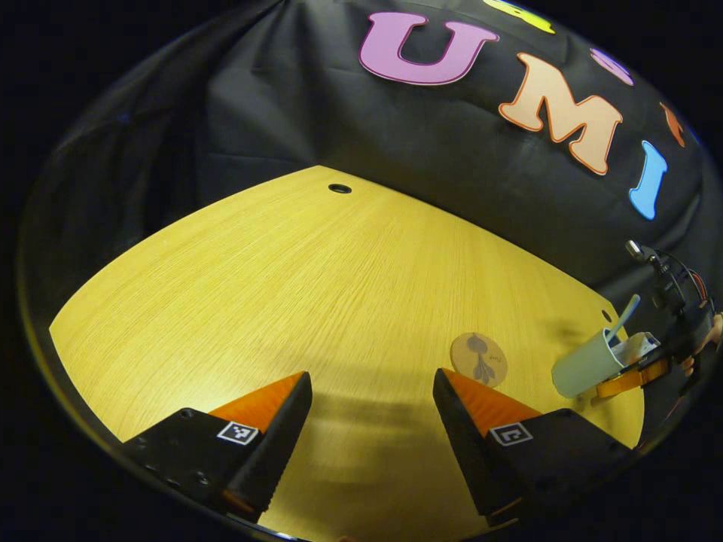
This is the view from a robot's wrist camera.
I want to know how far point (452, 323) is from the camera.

The z-distance from the camera to point (452, 323) is 28.1 cm.

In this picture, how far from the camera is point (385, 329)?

The camera is separated from point (385, 329) by 25.0 cm.

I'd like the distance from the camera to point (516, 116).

Point (516, 116) is at a depth of 35.2 cm.

